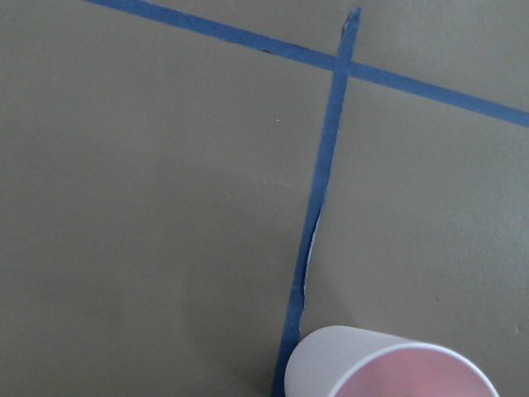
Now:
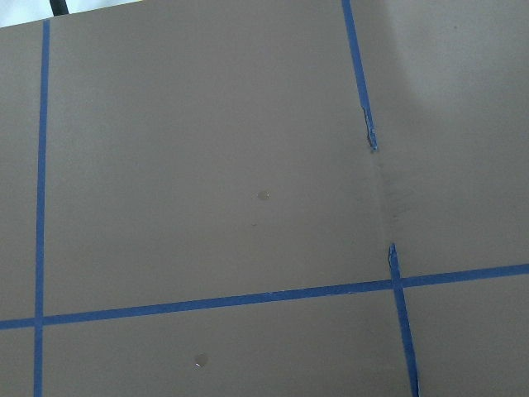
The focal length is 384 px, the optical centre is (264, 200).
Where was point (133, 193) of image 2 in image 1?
out of view
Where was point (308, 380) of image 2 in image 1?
[137, 160]
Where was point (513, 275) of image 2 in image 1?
[505, 120]
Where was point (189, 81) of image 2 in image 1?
out of view
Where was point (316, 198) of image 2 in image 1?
out of view
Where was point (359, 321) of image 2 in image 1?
[262, 98]
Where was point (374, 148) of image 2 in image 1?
out of view
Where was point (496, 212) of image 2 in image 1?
[511, 30]
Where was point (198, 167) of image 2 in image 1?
out of view
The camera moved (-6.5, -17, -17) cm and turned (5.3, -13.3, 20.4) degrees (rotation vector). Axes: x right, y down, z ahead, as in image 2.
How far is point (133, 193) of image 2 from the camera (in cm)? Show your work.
In image 1: out of view, so can't triangulate
Depth by eye ≈ 46.0 cm
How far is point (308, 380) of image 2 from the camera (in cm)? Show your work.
In image 1: (137, 160)
Lens distortion: small
Without the rotation = (137, 160) rotated by (-5.3, 13.3, -20.4) degrees = (229, 225)
Shift in y = 225 − 380 = -155 px
Pixels from centre = 225 − 200 = 25 px
Depth = (focal length × move down − pixels from centre × move ahead) / shift = (384 × (-17) − 25 × (-17)) / (-155) = (-6528 − (-425)) / (-155) = -6103 / (-155) = 39.4 cm
